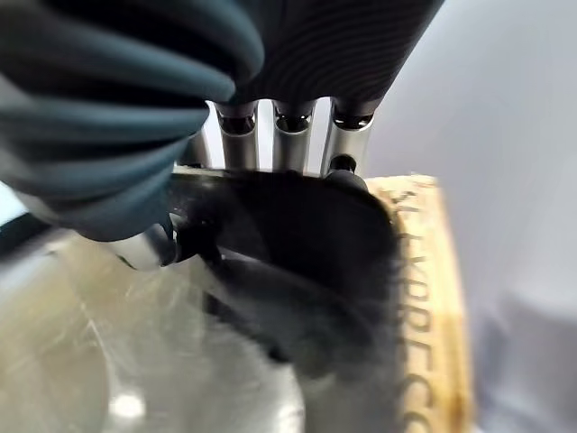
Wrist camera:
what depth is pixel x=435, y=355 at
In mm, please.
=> about 94 mm
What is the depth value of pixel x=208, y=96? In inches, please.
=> about 2.4 in
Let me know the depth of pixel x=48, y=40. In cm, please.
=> about 3.9 cm
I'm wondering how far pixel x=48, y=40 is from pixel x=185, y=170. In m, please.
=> about 0.079 m
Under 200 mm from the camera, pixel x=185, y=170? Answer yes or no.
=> yes
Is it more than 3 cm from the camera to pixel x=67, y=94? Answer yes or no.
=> yes
